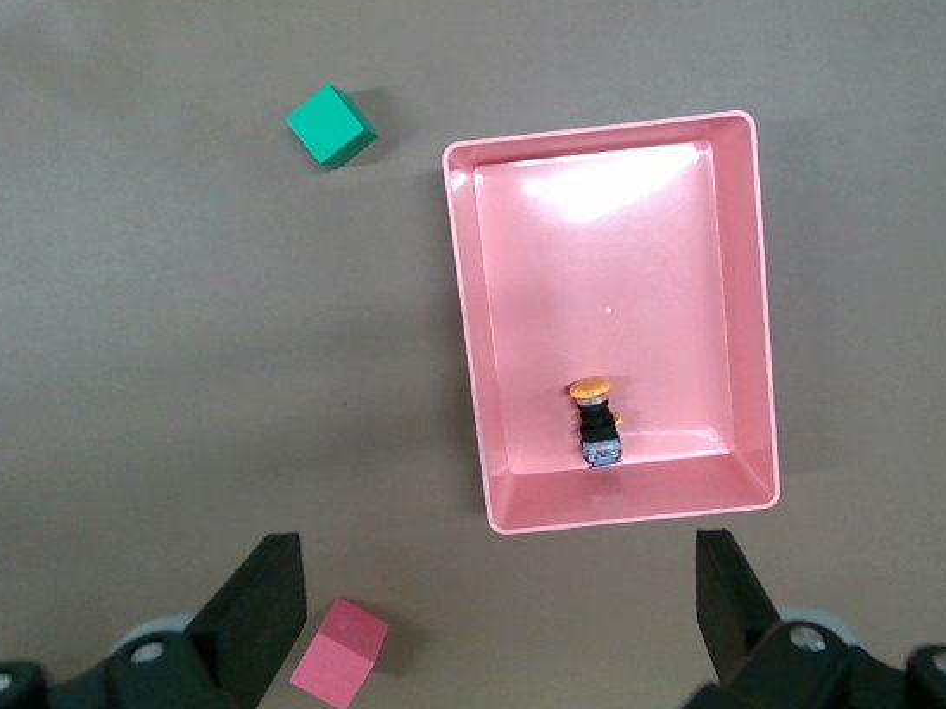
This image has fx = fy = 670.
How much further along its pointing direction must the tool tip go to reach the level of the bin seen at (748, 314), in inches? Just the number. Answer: 15.9
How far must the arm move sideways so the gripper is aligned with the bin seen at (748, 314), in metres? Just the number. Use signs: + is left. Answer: -0.188
